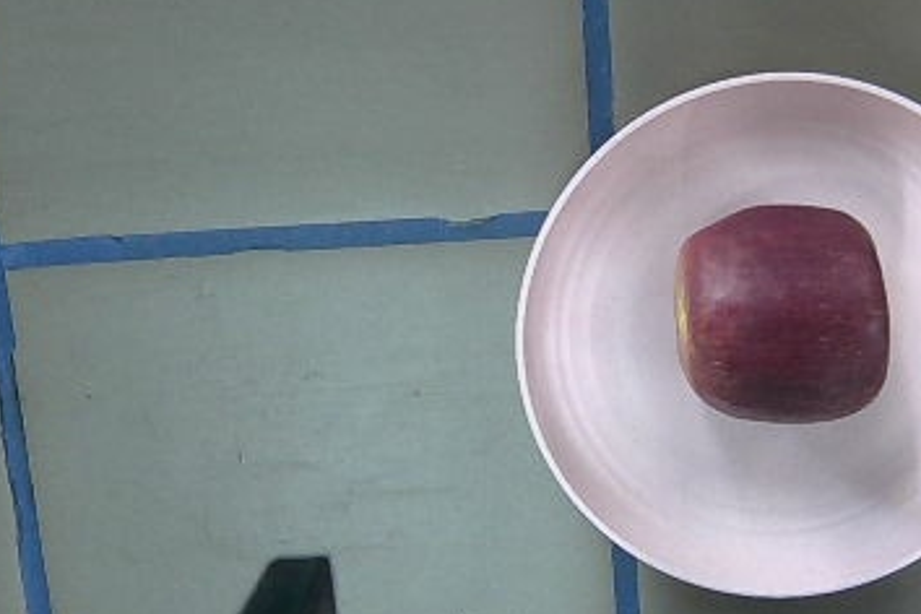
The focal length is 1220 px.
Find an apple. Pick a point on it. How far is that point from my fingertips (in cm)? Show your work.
Where the fingertips would meet: at (699, 587), depth ≈ 15.9 cm
Apple: at (784, 321), depth ≈ 39.0 cm
Forward = object depth − fingertip depth = 39.0 − 15.9 = 23.1 cm
Right of the fingertips ≈ 4.4 cm
Down from the fingertips ≈ -2.9 cm
Distance = √(forward² + right² + down²) = √(23.1² + 4.4² + (-2.9)²) = 23.7 cm
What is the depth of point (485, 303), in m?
0.475
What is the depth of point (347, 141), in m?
0.464
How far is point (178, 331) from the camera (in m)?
0.477
